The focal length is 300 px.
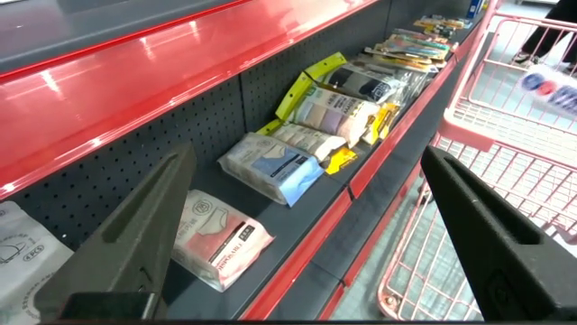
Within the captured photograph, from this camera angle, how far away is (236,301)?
18.48 inches

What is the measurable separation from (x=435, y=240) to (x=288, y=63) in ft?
2.786

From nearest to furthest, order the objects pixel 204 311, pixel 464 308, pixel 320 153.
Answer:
pixel 204 311, pixel 320 153, pixel 464 308

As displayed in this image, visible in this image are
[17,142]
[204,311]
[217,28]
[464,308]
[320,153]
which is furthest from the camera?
[464,308]

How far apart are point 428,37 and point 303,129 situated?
0.900 metres

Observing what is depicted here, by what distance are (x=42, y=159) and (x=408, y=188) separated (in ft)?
4.204

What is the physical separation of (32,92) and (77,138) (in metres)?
0.023

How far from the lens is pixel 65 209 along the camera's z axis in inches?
19.62

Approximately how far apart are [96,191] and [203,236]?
0.695ft

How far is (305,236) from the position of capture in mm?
557

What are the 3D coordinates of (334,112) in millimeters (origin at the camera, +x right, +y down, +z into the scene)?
(113, -141, 735)

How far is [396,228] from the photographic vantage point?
114.1 cm

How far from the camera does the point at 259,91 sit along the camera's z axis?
76.2cm

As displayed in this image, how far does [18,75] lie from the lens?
0.115 meters

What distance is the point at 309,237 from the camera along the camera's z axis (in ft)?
1.849

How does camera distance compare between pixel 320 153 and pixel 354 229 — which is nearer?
pixel 320 153

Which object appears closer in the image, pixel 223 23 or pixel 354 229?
pixel 223 23

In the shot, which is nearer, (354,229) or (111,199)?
(111,199)

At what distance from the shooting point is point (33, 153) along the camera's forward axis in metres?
0.121

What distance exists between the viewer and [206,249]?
0.491 meters

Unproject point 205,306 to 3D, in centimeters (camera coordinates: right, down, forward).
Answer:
(-12.8, 21.1, 46.3)

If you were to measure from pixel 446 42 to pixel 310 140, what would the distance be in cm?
94.0

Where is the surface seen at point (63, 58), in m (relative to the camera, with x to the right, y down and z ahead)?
(-0.094, -0.047, 0.124)
